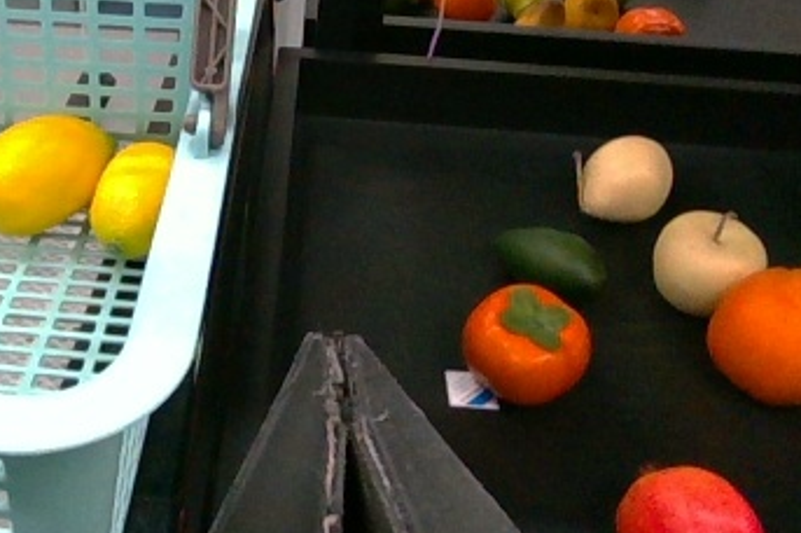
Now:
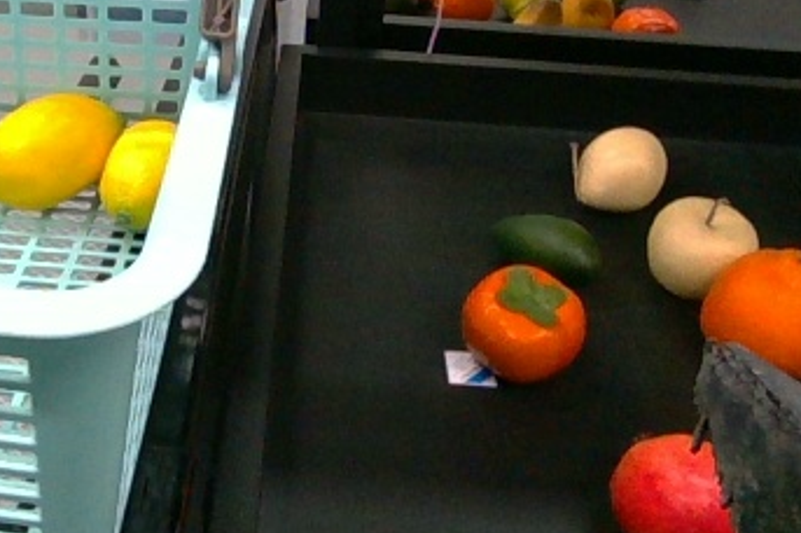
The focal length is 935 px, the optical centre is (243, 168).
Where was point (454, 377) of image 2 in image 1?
[455, 399]
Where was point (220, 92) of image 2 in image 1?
[212, 148]
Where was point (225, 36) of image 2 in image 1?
[217, 88]
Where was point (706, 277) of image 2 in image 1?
[713, 294]
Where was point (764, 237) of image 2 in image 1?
[773, 252]
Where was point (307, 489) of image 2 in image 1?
hidden
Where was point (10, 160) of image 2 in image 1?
out of view
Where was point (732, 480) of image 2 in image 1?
on the gripper
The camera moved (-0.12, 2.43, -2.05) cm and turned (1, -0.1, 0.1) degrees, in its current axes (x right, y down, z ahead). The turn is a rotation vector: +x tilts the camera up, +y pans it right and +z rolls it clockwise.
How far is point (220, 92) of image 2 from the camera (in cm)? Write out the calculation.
Same point in image 1: (212, 148)
Lens distortion: small
Corrected for the turn = (212, 148) rotated by (-1, 0.1, -0.1) degrees = (214, 164)
Disparity in y = 164 - 92 = 72 px
Pixels from centre = 164 - 168 = -4 px
Depth = (focal length * move down - pixels from centre * move ahead) / disparity = (935 * 2.43 - (-4) * (-2.05)) / 72 = (2272.05 - 8.2) / 72 = 2263.85 / 72 = 31.4 cm
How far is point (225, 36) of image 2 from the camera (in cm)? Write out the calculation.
Same point in image 1: (217, 88)
Lens distortion: small
Corrected for the turn = (217, 88) rotated by (-1, 0.1, -0.1) degrees = (219, 104)
Disparity in y = 104 - 36 = 68 px
Pixels from centre = 104 - 168 = -64 px
Depth = (focal length * move down - pixels from centre * move ahead) / disparity = (935 * 2.43 - (-64) * (-2.05)) / 68 = (2272.05 - 131.2) / 68 = 2140.85 / 68 = 31.5 cm
